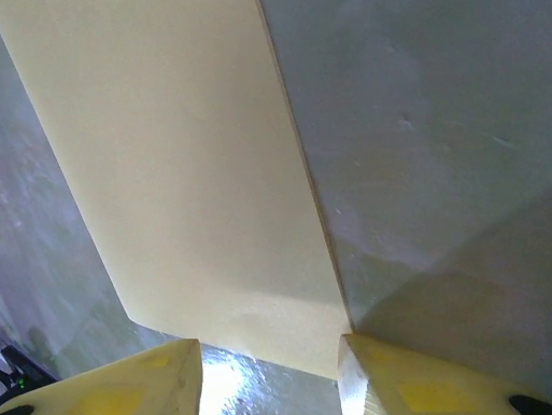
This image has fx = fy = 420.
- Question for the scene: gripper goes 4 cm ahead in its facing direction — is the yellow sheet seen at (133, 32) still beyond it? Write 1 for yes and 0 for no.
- 0
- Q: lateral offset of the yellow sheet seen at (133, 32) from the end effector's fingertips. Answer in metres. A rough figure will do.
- 0.03 m to the left
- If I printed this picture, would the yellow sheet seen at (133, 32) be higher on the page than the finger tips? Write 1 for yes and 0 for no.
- 1
